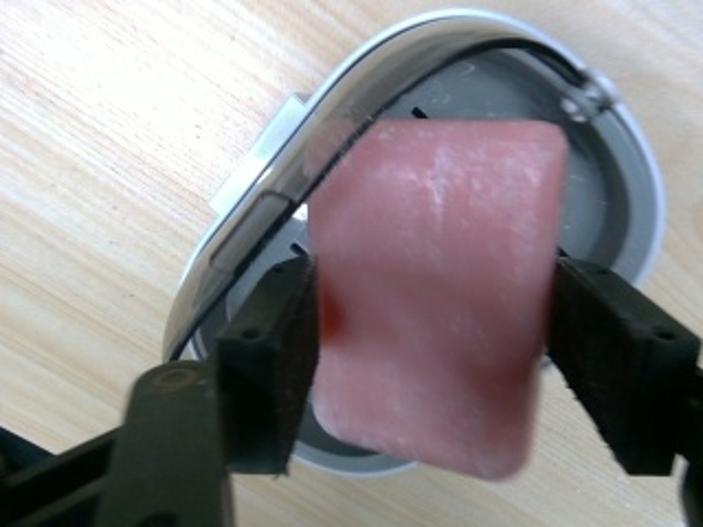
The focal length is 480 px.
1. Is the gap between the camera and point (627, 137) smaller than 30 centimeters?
yes
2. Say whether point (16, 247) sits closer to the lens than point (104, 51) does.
no
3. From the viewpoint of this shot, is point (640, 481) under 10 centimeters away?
no
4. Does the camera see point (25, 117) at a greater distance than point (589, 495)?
no
